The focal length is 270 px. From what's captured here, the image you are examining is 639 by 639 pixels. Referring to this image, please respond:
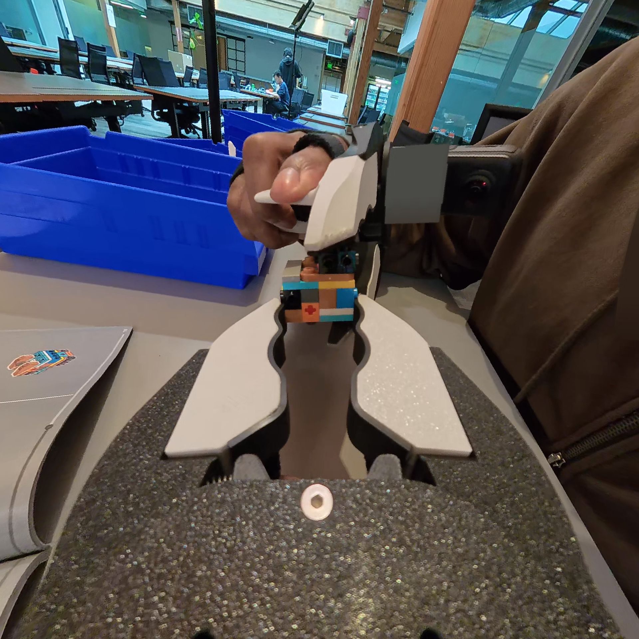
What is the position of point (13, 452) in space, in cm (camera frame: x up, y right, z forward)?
(-6.6, -15.1, 13.2)

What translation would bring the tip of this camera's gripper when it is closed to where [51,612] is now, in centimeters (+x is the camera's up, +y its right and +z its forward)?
(-5.4, -4.0, -10.4)

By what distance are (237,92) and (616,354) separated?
6299 millimetres

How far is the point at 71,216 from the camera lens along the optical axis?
0.266 meters

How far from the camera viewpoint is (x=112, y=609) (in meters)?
0.038

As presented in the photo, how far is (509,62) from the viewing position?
3.575 metres

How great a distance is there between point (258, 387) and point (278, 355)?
0.98 inches

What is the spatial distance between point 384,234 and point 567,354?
186 mm

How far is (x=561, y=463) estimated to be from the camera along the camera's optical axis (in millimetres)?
218

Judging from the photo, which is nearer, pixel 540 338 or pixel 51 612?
pixel 51 612

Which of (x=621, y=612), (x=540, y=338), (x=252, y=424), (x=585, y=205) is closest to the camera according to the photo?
(x=252, y=424)

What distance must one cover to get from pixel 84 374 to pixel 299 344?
17.0 centimetres

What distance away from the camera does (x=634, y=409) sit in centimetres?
17.3

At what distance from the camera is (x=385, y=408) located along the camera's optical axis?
0.072 metres

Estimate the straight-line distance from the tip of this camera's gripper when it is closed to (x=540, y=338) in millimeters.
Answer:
233

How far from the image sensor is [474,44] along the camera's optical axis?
12.391 ft

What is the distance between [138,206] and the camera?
0.256m

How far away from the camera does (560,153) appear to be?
23.6cm

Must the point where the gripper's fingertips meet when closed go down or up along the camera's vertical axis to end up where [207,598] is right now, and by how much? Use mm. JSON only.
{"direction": "down", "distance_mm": 50}

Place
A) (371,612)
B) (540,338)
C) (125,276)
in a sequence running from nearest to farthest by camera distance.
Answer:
(371,612) → (540,338) → (125,276)

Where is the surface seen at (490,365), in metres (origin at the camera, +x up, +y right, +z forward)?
(-0.052, 0.193, 0.303)

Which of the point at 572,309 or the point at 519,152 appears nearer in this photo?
the point at 519,152

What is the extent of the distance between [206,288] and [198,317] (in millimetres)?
52

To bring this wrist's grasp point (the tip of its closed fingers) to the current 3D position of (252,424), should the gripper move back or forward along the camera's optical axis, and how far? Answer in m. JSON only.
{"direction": "back", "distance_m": 0.076}

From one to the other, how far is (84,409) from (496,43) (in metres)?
5.768

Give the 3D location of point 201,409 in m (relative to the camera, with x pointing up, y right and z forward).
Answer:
(-0.024, -0.032, 0.072)

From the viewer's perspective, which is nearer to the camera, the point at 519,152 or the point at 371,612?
the point at 371,612
